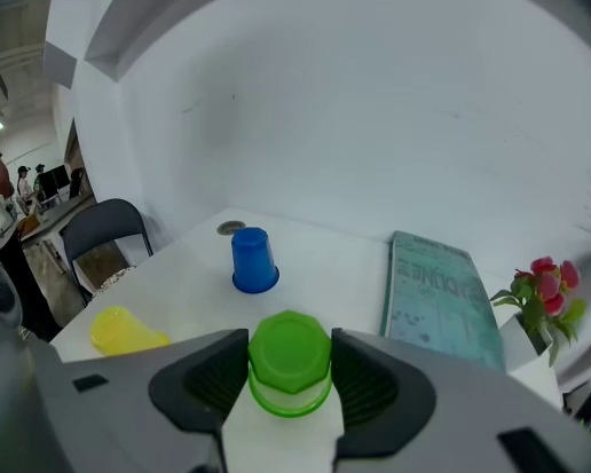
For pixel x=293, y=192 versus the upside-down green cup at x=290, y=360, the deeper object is pixel x=293, y=192.
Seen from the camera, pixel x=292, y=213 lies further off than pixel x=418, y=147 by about 175 mm.
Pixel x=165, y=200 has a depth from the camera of 649 mm.
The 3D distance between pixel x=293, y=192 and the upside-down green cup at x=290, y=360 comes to 350 mm.
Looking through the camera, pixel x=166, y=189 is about 604 mm away.
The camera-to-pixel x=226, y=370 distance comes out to 73 mm.
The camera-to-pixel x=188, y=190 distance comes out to 547 mm.
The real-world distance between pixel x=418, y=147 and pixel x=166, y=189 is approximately 820 mm.
